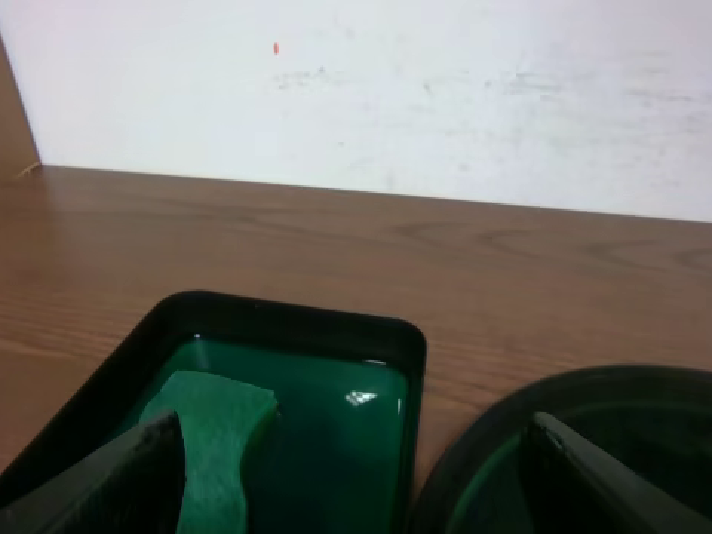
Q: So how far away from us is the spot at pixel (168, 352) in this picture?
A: Depth: 34.6 cm.
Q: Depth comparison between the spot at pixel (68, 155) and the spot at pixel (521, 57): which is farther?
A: I think the spot at pixel (68, 155).
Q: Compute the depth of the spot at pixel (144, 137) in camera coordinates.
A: 60.8 cm, roughly.
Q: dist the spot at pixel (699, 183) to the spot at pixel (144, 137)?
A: It's about 66.8 cm.
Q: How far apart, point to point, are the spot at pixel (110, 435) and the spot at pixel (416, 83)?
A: Just about 43.9 cm.
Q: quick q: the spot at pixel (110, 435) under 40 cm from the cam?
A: yes
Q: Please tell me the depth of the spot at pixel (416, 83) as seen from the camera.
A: Approximately 52.4 cm.
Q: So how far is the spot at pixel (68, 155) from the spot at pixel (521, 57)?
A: About 58.3 cm.
